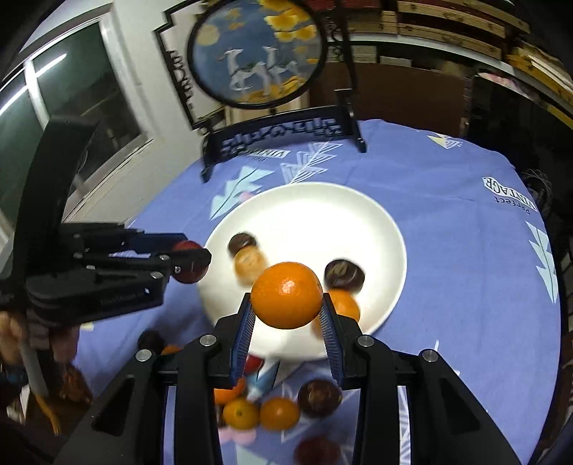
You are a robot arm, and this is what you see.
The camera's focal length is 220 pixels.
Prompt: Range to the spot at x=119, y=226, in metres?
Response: 0.150 metres.

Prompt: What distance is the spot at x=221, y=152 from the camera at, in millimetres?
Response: 514 millimetres.

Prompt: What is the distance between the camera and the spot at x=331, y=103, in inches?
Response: 39.2 inches.

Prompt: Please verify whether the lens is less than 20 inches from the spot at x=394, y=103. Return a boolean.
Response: False

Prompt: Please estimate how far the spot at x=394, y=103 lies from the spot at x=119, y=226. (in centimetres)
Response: 116.8 centimetres.

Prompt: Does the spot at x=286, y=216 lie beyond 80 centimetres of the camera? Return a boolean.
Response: False

